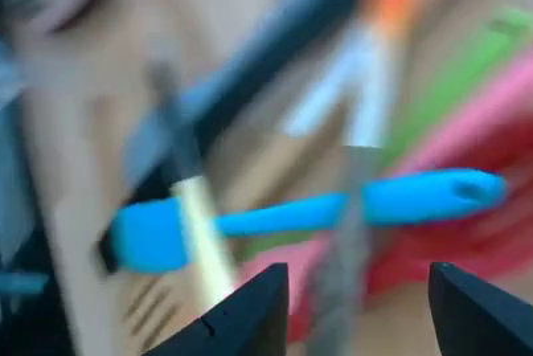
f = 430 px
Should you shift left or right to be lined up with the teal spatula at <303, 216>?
left
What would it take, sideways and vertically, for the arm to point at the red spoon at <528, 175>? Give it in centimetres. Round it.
right 6 centimetres; up 1 centimetre
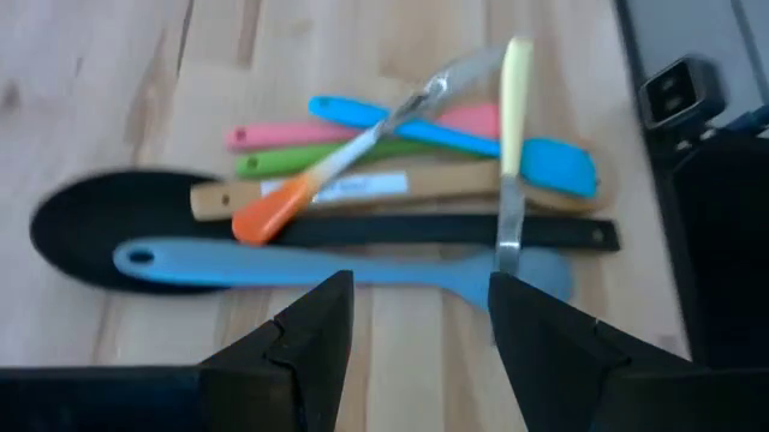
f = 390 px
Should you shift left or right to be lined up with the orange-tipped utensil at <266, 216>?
left
